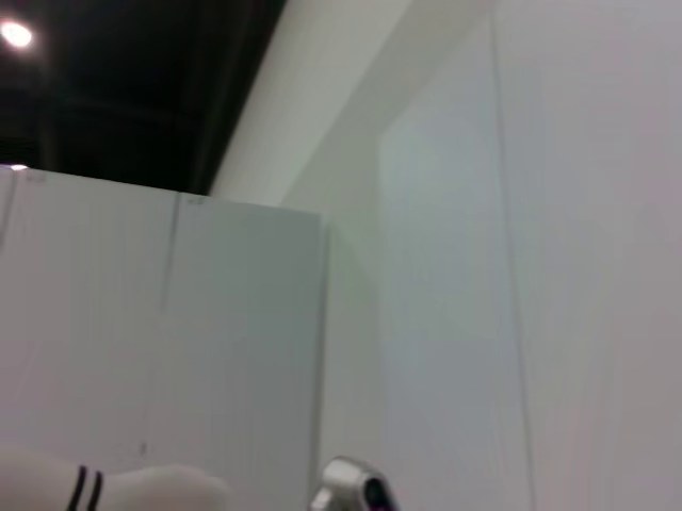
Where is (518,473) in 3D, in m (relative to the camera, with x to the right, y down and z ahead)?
(0.168, 0.214, 0.643)

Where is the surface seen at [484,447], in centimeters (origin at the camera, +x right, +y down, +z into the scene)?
(14.8, 20.7, 70.6)

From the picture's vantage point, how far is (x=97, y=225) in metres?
1.42

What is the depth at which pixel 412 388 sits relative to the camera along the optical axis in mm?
895

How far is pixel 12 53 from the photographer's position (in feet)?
12.25

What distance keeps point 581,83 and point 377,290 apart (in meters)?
0.52

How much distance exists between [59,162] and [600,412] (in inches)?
164.69

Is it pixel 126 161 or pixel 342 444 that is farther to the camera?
pixel 126 161

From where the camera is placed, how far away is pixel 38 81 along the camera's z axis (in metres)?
3.89

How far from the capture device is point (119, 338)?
1354 mm

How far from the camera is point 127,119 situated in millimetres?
4189

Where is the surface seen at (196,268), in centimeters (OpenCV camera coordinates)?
(-33.8, 2.5, 143.9)

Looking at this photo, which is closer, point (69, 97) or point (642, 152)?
point (642, 152)

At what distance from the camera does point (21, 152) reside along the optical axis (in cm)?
396.6

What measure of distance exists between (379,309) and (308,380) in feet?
1.35

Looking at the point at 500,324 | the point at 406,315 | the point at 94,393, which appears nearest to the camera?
the point at 500,324

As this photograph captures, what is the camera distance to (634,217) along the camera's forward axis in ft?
1.80

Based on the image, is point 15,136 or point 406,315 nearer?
point 406,315

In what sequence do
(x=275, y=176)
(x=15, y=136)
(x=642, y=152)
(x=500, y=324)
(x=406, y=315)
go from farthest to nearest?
(x=15, y=136) → (x=275, y=176) → (x=406, y=315) → (x=500, y=324) → (x=642, y=152)

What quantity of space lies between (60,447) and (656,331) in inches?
44.94

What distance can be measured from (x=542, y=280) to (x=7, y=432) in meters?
1.08

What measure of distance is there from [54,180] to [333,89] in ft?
2.14

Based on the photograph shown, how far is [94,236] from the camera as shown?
140.6 centimetres
